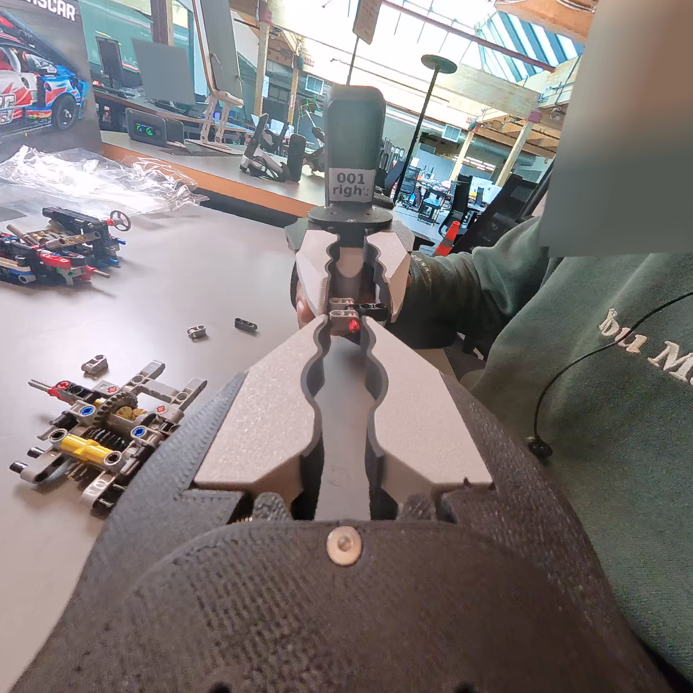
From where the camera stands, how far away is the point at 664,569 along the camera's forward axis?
0.433 feet

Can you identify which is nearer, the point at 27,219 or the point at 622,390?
the point at 622,390

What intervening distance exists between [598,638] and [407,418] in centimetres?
4.8

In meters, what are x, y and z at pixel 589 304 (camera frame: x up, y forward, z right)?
(0.033, 0.229, 0.192)

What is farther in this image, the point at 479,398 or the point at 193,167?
the point at 193,167

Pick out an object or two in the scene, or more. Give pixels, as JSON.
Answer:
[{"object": "black beam", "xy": [369, 308]}]

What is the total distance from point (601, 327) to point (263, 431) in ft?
0.788

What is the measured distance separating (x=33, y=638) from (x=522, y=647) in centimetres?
17.3

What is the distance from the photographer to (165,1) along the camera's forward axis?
11.723ft

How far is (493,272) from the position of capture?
0.382m

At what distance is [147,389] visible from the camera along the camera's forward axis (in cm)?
18.9

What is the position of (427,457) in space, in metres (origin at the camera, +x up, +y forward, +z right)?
(-0.026, 0.069, 0.019)

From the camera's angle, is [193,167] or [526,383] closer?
[526,383]

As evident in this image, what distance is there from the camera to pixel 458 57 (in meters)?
4.980

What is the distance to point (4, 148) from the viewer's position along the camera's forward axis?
1.392 feet

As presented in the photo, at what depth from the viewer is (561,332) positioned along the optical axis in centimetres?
24.0

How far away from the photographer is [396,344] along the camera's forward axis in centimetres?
11.0

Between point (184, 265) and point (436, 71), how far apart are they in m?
4.000
